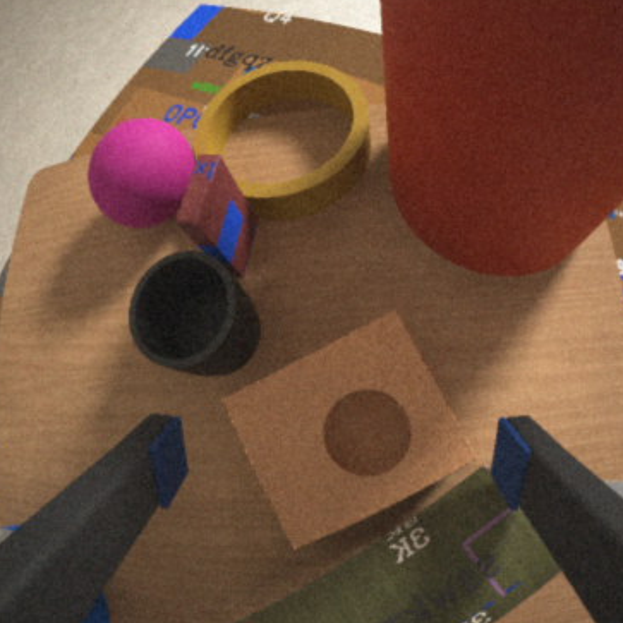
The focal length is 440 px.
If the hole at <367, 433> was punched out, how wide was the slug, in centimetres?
3.2
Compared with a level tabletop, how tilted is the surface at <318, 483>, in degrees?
0
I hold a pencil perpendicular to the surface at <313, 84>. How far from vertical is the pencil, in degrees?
90
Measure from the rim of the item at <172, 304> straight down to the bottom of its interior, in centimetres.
3.5
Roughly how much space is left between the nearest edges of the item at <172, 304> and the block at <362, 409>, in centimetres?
1.3
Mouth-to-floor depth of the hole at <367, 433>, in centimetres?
1.7
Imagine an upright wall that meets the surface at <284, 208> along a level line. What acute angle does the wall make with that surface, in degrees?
0
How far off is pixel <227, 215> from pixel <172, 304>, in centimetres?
4.9
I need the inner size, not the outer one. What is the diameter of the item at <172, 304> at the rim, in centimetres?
4.1
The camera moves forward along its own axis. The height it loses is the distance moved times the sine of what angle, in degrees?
72
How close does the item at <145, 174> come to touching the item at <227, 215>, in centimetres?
2.3
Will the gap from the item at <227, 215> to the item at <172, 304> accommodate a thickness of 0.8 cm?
no
